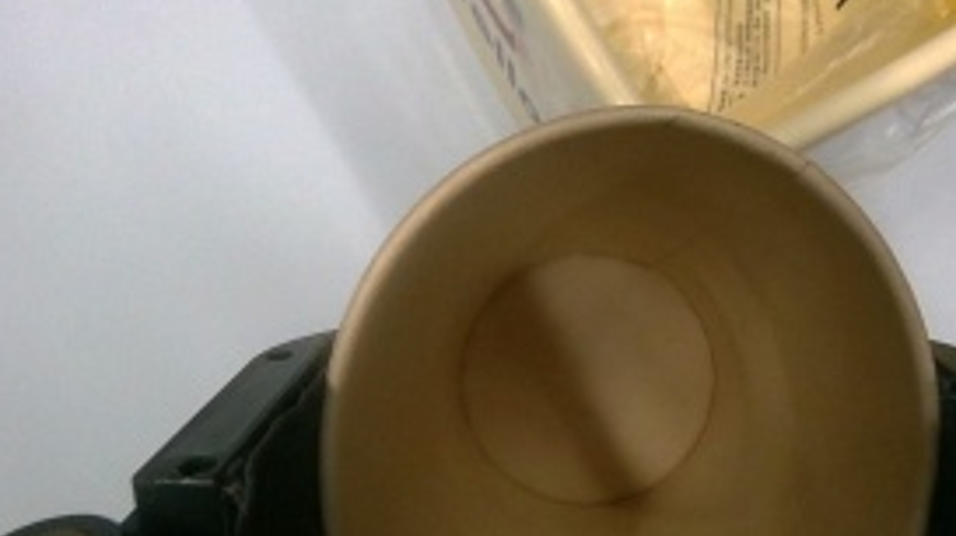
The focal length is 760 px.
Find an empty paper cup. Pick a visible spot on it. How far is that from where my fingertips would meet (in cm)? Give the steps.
Where the fingertips would meet: at (598, 390), depth: about 11.2 cm
Empty paper cup: at (628, 436), depth: about 16.3 cm
Forward = object depth - fingertip depth = 16.3 - 11.2 = 5.1 cm
Right of the fingertips: about 1.0 cm
Down from the fingertips: about 1.3 cm
Total distance = sqrt(forward^2 + right^2 + down^2) = sqrt(5.1^2 + 1.0^2 + 1.3^2) = 5.4 cm
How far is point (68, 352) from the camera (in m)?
0.298
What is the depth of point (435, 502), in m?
0.114
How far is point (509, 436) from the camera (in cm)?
16.3
